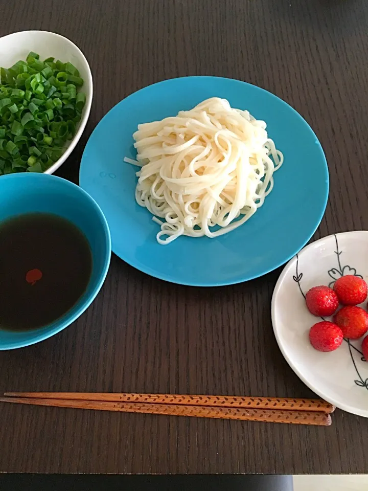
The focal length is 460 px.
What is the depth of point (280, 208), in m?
0.373
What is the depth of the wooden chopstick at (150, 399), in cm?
31.3
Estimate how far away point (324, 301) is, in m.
0.330
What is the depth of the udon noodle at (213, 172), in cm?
37.8
